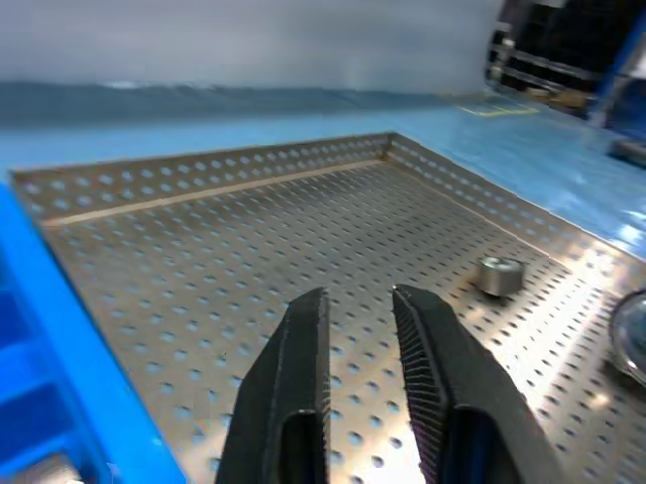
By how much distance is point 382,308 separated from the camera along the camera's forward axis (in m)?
0.278

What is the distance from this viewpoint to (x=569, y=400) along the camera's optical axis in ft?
0.812

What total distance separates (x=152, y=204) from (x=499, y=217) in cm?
34.6

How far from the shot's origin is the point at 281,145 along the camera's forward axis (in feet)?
1.253

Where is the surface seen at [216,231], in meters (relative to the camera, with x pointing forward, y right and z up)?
(0.306, -0.082, 0.011)

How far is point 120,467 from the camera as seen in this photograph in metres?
0.110

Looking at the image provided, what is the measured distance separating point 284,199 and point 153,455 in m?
0.278

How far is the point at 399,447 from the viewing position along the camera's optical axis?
0.195 metres

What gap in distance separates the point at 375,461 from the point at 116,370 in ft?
0.406

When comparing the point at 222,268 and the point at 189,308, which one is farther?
the point at 222,268

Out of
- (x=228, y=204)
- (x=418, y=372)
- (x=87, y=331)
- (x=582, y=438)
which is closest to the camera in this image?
(x=418, y=372)

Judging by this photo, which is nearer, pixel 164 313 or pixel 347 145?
pixel 164 313

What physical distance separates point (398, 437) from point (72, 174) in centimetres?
25.3

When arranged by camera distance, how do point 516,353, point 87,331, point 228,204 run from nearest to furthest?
point 87,331, point 516,353, point 228,204

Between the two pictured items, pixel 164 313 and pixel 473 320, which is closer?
pixel 164 313

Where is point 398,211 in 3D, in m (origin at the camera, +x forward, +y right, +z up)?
(0.408, 0.076, 0.035)

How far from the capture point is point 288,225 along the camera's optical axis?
0.338 meters

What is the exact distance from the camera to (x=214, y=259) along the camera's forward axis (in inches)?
10.93

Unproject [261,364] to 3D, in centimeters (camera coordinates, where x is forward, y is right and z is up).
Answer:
(7.5, -1.2, -2.3)

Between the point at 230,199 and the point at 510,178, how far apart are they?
446 mm

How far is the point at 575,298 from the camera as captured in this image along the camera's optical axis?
0.350 metres

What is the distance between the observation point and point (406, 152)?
495 millimetres

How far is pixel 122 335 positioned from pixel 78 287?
0.149ft
